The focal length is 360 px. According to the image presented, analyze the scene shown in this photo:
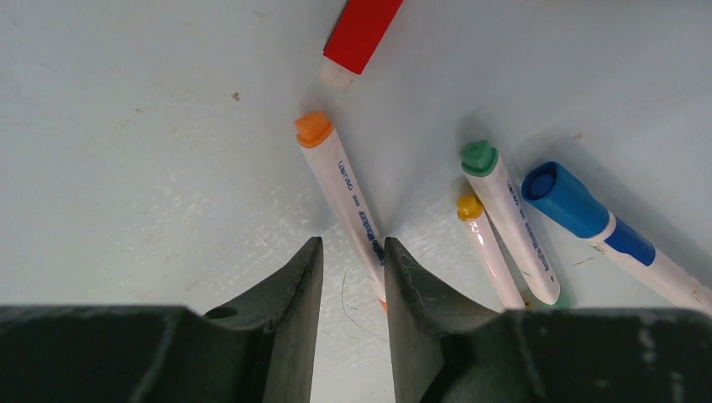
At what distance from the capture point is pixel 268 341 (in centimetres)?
6.6

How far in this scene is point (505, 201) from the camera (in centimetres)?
12.9

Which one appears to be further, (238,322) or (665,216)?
(665,216)

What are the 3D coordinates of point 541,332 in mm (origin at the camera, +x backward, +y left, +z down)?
(-34, -17, 12)

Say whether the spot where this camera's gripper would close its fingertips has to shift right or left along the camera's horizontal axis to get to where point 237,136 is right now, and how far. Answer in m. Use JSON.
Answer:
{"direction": "left", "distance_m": 0.040}

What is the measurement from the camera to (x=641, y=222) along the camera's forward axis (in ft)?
0.486

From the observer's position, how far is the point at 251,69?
111mm

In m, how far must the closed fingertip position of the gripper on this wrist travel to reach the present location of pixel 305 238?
0.022

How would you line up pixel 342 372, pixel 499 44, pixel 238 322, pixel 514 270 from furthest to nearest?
pixel 342 372
pixel 514 270
pixel 499 44
pixel 238 322

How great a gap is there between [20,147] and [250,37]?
3.91 inches

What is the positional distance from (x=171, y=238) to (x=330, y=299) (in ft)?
0.264

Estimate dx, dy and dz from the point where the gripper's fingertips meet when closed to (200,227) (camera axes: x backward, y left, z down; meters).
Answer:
(-0.005, 0.065, -0.007)

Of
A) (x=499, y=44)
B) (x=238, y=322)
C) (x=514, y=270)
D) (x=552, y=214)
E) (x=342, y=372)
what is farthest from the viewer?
(x=342, y=372)

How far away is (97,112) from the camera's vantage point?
0.397 feet

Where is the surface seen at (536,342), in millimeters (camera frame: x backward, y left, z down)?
(-35, -17, 14)

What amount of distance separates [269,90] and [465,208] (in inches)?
3.21

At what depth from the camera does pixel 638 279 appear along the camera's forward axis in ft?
0.508

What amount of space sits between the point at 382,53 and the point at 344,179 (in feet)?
0.143

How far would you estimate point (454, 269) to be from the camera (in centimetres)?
16.8

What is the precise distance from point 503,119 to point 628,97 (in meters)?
0.039

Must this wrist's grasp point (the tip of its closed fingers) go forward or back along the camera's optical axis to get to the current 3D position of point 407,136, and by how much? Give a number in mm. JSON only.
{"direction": "back", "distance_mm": 25}

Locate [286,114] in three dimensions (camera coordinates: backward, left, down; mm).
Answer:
(-120, 24, -29)

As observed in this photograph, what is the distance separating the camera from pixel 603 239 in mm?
135

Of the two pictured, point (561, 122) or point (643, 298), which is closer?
point (561, 122)

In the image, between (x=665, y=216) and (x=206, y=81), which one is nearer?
(x=206, y=81)

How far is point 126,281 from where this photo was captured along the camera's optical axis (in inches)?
7.07

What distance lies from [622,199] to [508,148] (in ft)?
0.183
